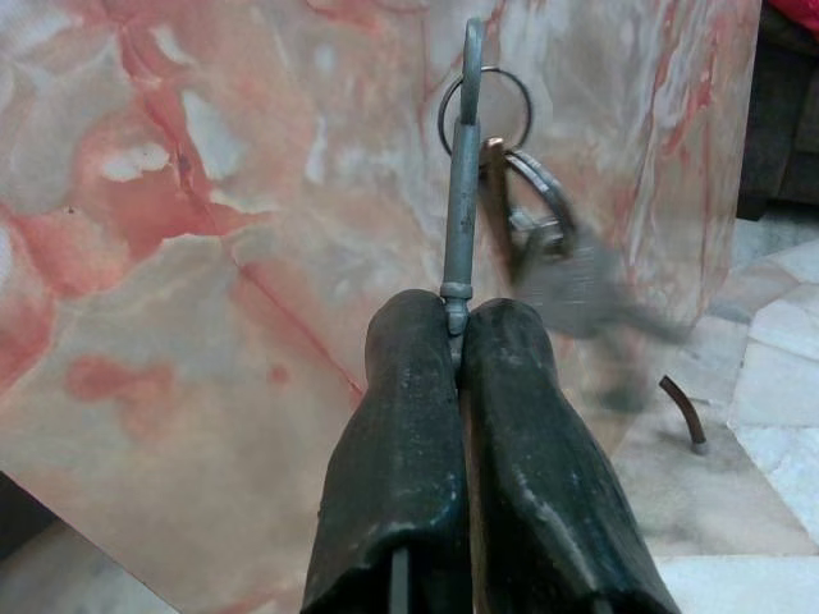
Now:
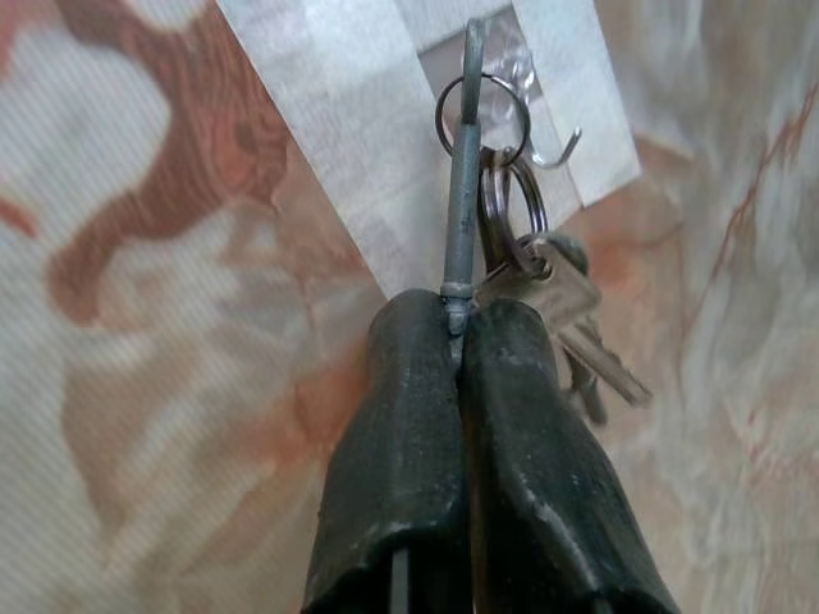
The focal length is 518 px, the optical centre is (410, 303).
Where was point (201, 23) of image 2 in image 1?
out of view
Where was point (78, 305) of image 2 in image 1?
out of view
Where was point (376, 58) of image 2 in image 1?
out of view
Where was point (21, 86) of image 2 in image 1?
out of view
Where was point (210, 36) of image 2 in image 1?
out of view
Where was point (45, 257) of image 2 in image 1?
out of view
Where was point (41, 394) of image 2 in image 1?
out of view
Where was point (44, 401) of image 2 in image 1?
out of view
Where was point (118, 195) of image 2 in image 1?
out of view
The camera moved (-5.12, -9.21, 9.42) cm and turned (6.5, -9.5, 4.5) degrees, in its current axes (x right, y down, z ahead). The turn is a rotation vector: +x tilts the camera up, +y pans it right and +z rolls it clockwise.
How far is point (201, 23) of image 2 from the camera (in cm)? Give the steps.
In image 1: out of view, so can't triangulate
Depth ~ 9.0 cm
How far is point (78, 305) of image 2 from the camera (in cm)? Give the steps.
In image 1: out of view, so can't triangulate
Depth ~ 8.5 cm
